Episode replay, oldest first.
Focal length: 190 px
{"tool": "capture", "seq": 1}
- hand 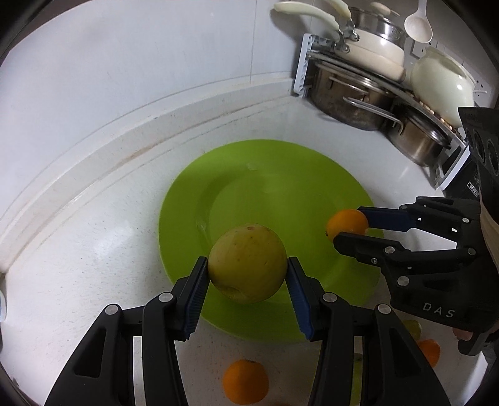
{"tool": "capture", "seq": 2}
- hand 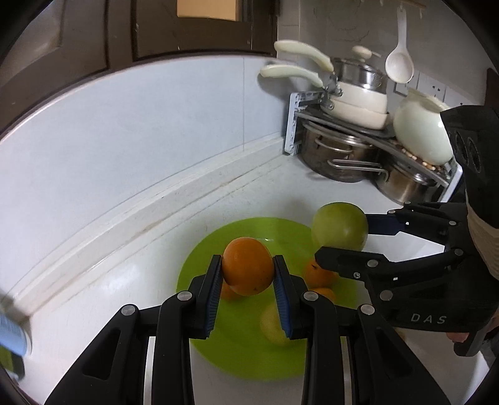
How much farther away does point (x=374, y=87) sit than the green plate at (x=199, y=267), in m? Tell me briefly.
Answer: About 0.04 m further away.
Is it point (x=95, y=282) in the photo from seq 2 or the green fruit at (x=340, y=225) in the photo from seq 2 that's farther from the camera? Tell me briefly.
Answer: Point (x=95, y=282) in the photo from seq 2, it's more distant.
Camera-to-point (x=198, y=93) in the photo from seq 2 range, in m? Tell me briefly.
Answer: Roughly 0.25 m from the viewpoint.
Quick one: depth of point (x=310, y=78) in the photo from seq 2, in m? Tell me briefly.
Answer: I'd estimate 0.30 m.
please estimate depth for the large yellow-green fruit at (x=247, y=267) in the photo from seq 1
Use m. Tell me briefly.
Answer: 0.09 m.
